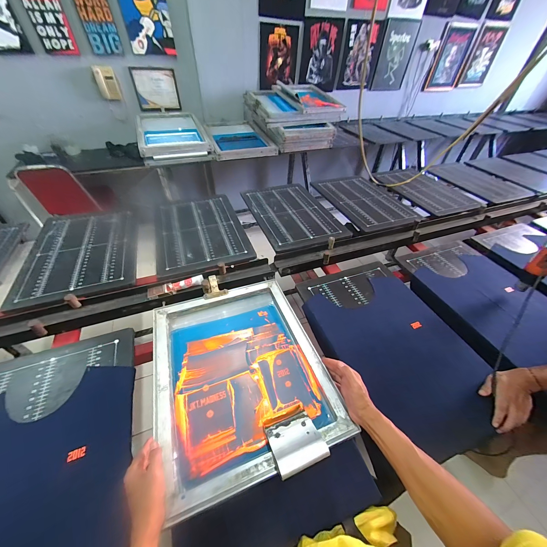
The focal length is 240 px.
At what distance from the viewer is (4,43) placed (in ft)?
4.484

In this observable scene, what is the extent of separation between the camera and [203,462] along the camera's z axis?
47.6 centimetres

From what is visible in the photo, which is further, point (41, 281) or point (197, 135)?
point (197, 135)

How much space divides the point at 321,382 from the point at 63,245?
112.8 centimetres

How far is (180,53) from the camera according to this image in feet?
5.456

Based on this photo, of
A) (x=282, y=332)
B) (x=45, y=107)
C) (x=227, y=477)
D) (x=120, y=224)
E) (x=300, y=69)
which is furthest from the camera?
(x=300, y=69)

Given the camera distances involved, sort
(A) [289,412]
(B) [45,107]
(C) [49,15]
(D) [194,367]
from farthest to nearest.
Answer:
1. (B) [45,107]
2. (C) [49,15]
3. (D) [194,367]
4. (A) [289,412]

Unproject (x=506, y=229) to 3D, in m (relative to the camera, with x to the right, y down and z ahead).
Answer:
(1.151, -0.216, 1.159)

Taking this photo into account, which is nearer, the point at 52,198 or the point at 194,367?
the point at 194,367

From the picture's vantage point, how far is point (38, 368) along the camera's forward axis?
0.621 meters

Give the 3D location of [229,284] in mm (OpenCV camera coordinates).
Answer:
(-160, 41, 867)

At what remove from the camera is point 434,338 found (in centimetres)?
74.3

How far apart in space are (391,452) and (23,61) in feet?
8.612

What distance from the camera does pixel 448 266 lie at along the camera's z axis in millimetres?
947

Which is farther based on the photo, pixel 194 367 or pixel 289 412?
pixel 194 367

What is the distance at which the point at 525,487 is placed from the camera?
39.44 inches

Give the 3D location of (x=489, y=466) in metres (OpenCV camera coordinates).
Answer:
(0.974, 0.870, 1.061)

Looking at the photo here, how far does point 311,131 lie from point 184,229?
1.230 metres

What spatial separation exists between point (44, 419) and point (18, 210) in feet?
7.133

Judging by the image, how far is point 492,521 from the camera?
1.106 ft

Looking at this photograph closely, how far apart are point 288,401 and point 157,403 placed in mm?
306

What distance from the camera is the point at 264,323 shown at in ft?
2.443

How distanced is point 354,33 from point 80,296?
257.6cm
